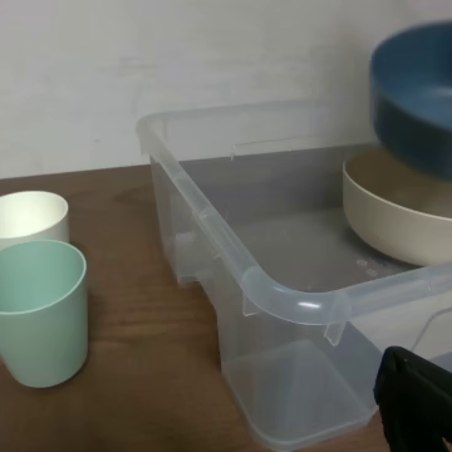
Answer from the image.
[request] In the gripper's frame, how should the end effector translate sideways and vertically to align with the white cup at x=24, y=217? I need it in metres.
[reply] 0.133 m to the left, 0.081 m down
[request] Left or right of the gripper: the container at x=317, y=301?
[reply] right
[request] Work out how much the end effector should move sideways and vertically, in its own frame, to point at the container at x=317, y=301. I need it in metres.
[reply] 0.058 m to the right, 0.026 m down
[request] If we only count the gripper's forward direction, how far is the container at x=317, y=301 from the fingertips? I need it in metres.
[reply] ~0.063 m
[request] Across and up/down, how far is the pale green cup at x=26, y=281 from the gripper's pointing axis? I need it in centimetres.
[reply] 11.0 cm to the left, 10.1 cm down
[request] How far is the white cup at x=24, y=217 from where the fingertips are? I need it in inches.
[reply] ~11.9 in
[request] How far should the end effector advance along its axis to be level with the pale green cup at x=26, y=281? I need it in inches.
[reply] ~7.4 in
